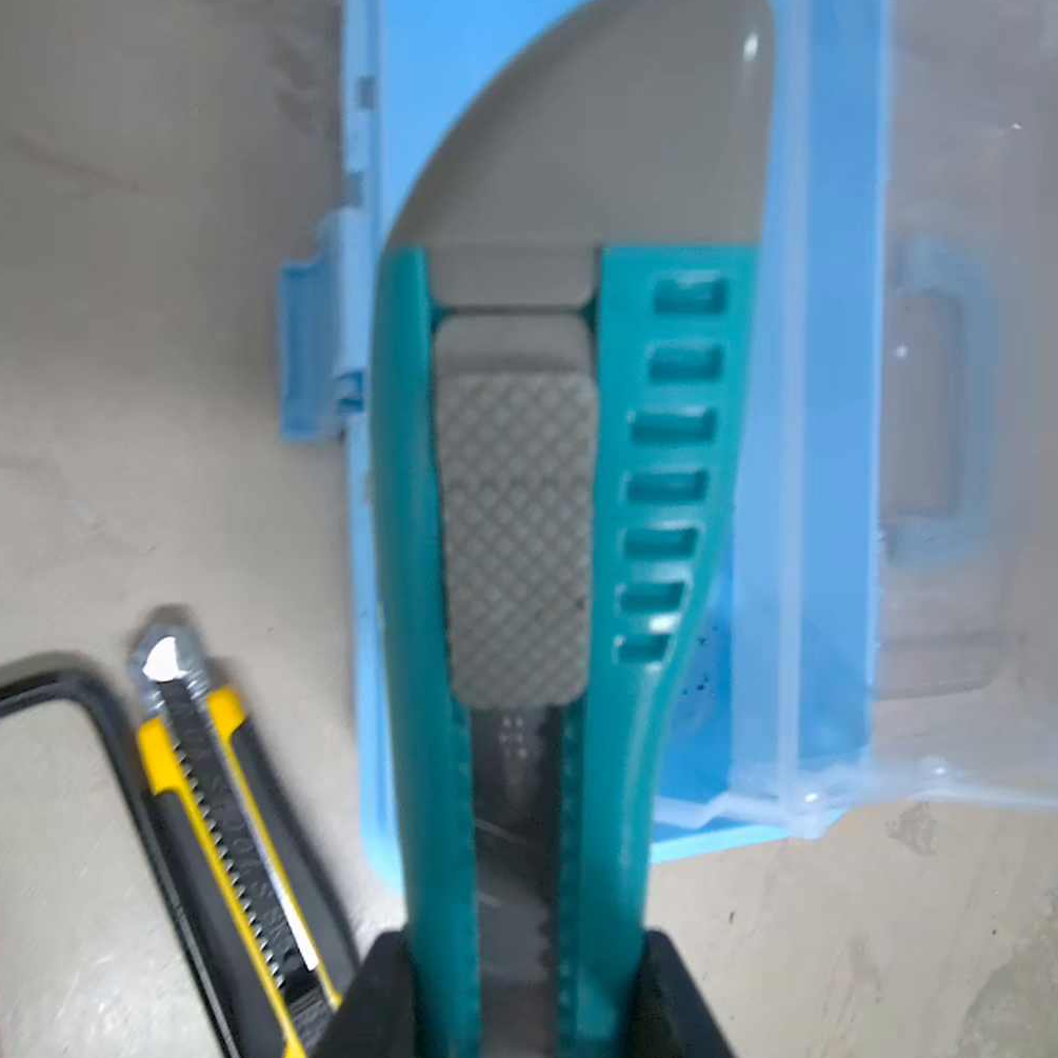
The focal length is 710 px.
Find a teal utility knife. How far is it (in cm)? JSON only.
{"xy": [571, 253], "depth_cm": 5.7}
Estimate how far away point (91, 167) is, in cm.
20.1
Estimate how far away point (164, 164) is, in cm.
20.7
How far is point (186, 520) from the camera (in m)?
0.21
